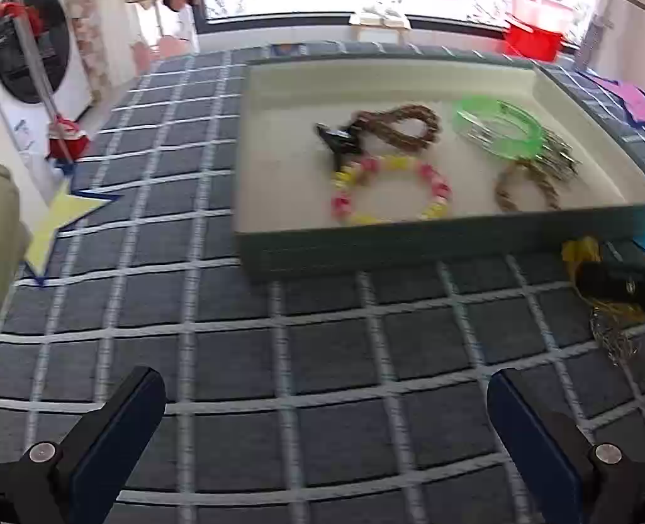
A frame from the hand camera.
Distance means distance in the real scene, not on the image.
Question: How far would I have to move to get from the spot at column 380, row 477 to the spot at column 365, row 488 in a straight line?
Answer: 7 millimeters

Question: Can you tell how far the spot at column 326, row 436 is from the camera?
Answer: 142 millimeters

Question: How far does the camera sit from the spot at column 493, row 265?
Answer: 196 millimeters

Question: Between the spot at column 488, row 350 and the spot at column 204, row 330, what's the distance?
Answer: 132 millimeters

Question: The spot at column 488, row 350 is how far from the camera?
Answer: 164 millimeters

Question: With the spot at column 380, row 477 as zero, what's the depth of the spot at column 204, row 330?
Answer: 42 millimeters

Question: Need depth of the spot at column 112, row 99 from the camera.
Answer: 1512 millimeters

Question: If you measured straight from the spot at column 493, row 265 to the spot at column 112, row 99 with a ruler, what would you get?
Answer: 1862 millimeters

